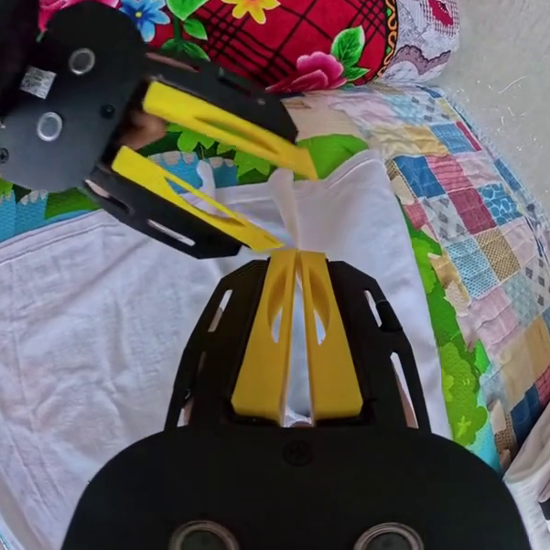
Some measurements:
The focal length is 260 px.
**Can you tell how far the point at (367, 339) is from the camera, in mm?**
Around 74mm.

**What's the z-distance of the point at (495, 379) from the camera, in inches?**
Around 7.2in.

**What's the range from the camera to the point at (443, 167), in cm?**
Around 27.9cm.

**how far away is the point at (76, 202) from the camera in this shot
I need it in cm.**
Around 20.3cm.

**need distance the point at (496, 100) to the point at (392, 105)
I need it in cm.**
Around 18.0cm.

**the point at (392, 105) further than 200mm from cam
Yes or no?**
Yes.

